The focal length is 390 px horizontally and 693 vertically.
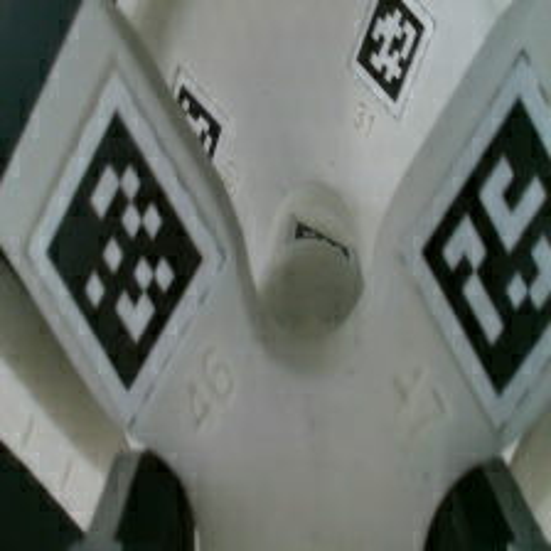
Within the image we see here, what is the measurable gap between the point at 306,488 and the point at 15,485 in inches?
8.79

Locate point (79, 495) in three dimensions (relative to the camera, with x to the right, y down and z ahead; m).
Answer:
(-0.095, 0.060, 0.185)

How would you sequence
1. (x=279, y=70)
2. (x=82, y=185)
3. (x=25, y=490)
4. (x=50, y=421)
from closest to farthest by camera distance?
(x=82, y=185), (x=279, y=70), (x=50, y=421), (x=25, y=490)

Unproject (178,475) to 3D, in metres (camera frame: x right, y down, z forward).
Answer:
(-0.017, 0.020, 0.066)

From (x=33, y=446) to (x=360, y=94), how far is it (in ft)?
0.565

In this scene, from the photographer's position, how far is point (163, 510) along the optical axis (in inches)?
2.54

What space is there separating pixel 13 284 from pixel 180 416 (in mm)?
177

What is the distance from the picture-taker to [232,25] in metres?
0.147

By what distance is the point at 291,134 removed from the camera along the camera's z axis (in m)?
0.153

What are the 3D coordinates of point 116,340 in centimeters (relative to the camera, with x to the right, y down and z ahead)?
(-2.5, 0.6, 6.1)

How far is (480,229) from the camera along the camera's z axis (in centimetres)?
5.5

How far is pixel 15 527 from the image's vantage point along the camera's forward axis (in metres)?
0.226

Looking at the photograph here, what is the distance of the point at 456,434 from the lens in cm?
6.3

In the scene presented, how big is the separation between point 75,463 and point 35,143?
0.155 metres

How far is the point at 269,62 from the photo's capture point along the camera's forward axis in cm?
14.9

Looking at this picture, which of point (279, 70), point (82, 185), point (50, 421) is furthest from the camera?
point (50, 421)

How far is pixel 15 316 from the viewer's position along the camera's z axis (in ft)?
0.620

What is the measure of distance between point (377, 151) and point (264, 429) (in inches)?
4.18

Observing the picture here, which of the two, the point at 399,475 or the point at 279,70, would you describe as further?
the point at 279,70

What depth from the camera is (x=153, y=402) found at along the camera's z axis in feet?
0.206

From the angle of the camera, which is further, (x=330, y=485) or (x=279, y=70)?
(x=279, y=70)

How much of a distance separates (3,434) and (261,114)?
0.148 metres

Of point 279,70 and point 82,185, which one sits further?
point 279,70
